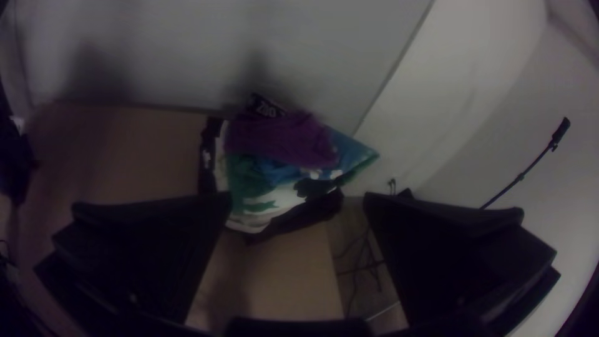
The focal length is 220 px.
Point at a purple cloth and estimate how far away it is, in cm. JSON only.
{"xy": [287, 138], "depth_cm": 39.0}
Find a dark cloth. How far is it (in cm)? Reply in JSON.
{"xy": [317, 211], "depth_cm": 43.5}
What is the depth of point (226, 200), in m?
0.10
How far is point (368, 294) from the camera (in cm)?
121.4
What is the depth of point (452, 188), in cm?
134.1
